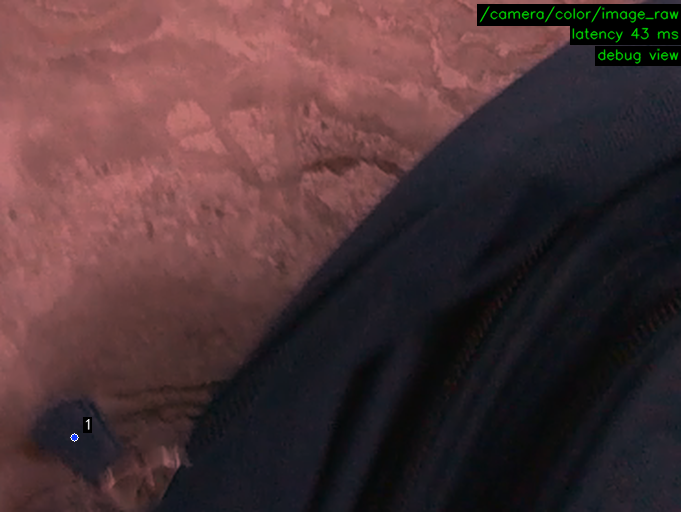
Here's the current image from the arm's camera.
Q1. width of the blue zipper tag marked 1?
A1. 13mm

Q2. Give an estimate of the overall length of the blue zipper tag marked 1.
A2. 18mm

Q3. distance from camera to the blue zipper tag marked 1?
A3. 154mm

